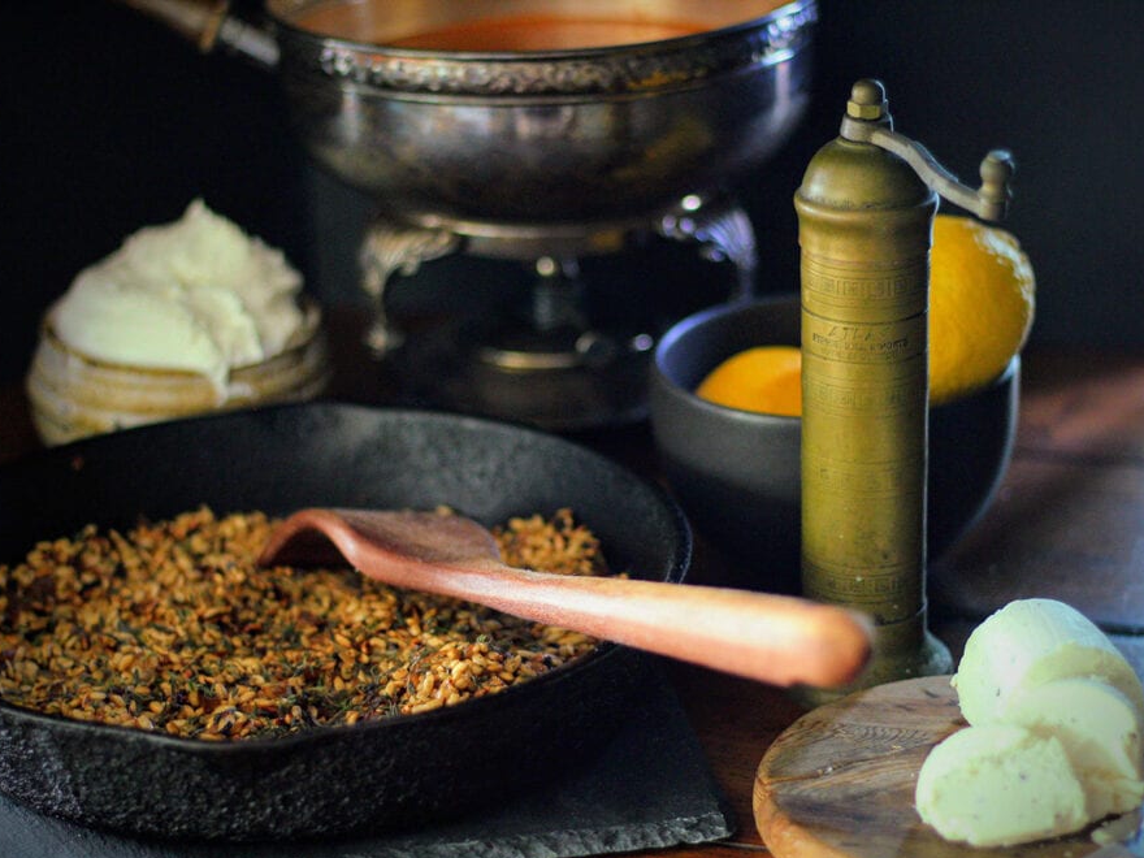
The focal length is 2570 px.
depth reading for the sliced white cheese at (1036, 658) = 0.907 m
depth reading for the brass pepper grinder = 0.963 m
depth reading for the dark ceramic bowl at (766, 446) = 1.045 m
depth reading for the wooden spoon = 0.909 m
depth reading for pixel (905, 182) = 0.940 m
